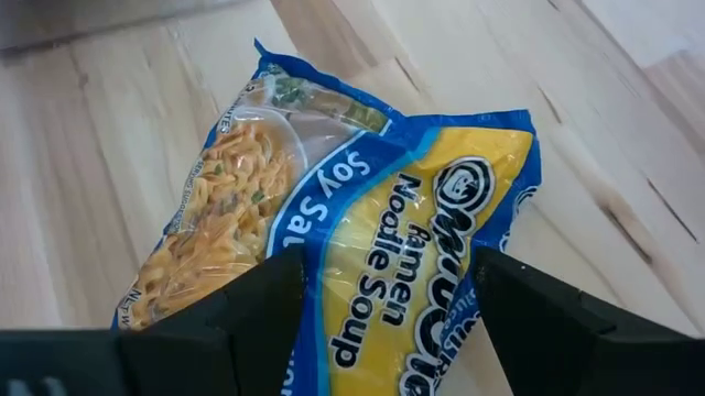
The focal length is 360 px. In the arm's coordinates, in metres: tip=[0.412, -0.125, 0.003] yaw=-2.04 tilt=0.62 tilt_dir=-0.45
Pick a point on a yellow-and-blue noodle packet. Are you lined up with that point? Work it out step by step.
Yellow-and-blue noodle packet: at (353, 264)
Spot straight below the gripper: (392, 258)
Offset right in the image: about -0.011 m
Offset up in the image: about -0.002 m
Image right, in the arm's axes = (cos(yaw), sin(yaw)) = (cos(-2.04), sin(-2.04)) = (-0.452, -0.892)
Image up, in the arm's axes = (-sin(yaw), cos(yaw)) = (0.892, -0.452)
Move = offset right * image right + offset up * image up = -0.011 * (-0.452, -0.892) + (-0.002) * (0.892, -0.452) = (0.003, 0.011) m
New position = tip + move = (0.412, -0.125) + (0.003, 0.011) = (0.415, -0.114) m
Length of the move = sqrt(0.003^2 + 0.011^2) = 0.011 m
Lined up (within 0.02 m)? 0.011 < 0.02, so yes
